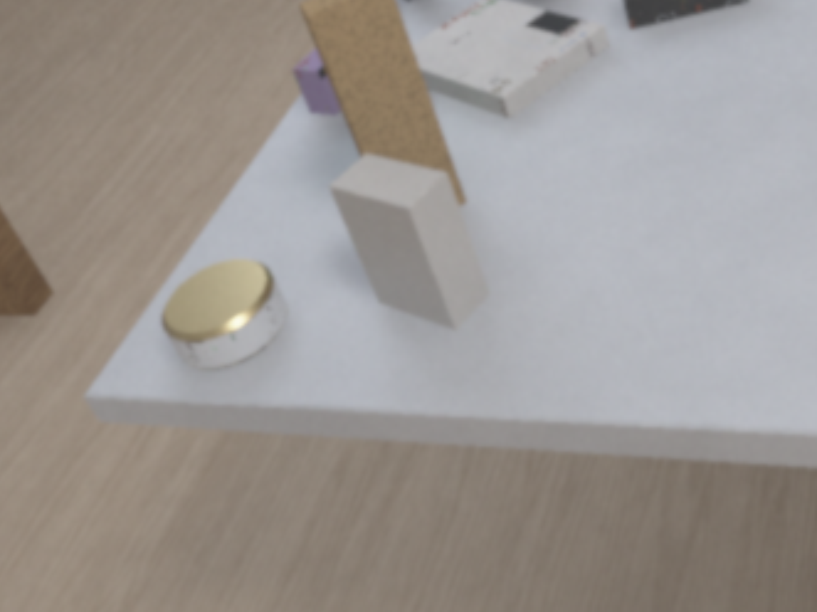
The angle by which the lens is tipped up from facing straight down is 52 degrees.
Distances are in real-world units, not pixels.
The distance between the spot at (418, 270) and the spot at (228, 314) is 14 centimeters.
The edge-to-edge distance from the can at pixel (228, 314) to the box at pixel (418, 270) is 7 centimeters.
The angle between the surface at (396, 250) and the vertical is 0 degrees.
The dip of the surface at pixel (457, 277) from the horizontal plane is 90 degrees.
